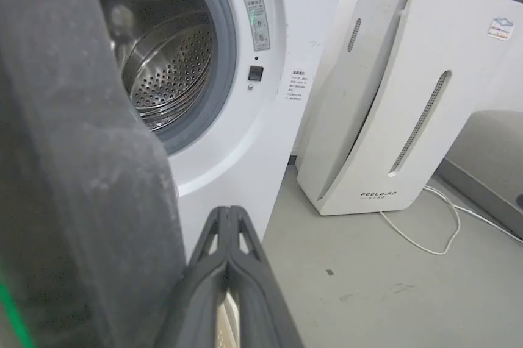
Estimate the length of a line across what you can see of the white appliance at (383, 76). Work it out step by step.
Physical size ≈ 41.5 cm
Opposite edges: (340, 51), (463, 124)
Size in pixels = √((463 - 340)² + (124 - 51)²) = 143 px
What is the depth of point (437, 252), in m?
0.946
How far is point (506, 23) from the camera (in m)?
0.658
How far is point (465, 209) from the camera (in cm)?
116.8
